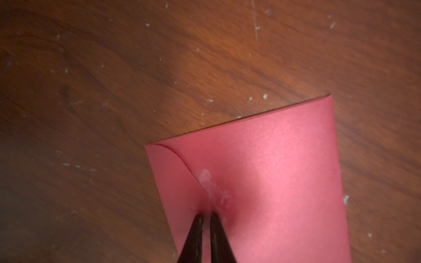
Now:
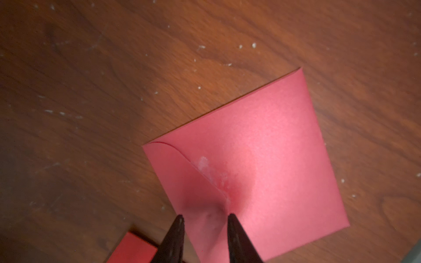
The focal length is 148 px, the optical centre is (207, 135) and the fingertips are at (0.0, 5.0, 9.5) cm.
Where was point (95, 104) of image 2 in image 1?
[107, 158]
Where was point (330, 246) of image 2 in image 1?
out of view
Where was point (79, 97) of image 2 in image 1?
[93, 152]
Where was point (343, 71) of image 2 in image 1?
[369, 119]
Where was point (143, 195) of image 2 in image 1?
[154, 243]
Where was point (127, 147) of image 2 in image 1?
[137, 197]
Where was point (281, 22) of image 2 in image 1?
[295, 71]
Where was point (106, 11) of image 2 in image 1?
[115, 71]
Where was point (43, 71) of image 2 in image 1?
[59, 129]
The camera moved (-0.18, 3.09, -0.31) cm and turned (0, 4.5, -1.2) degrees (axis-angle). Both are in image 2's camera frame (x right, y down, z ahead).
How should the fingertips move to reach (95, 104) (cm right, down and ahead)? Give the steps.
Same point in image 1: (107, 158)
Lens distortion: small
With the camera's turn undone = (107, 158) rotated by (0, -4.5, 1.2) degrees = (89, 157)
Shift in y = 157 - 104 = 53 px
Pixels from centre = 157 - 135 = 22 px
Depth = (focal length * move down - pixels from centre * move ahead) / shift = (148 * 3.09 - 22 * (-0.31)) / 53 = (457.32 - (-6.82)) / 53 = 464.14 / 53 = 8.8 cm
Right of the camera = (x - centre x) * depth / focal length = (95 - 207) * 8.8 / 148 = -6.7 cm
Down from the camera = (y - centre y) * depth / focal length = (104 - 135) * 8.8 / 148 = -1.8 cm
From the fingertips = (right, down, depth) - fingertips = (-6.7, -1.8, 8.8) - (0.0, 5.0, 9.5) = (-6.7, -6.8, -0.7) cm
Between the fingers? no
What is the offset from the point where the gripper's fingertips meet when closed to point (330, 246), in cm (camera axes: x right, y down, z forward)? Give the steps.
Same point in image 1: out of view, so can't triangulate
Depth by eye ~ 11.2 cm
Right of the camera ~ 9.4 cm
Down from the camera ~ 7.9 cm
From the fingertips = (right, down, depth) - fingertips = (9.4, 7.9, 11.2) - (0.0, 5.0, 9.5) = (9.4, 2.9, 1.7) cm
Between the fingers? no
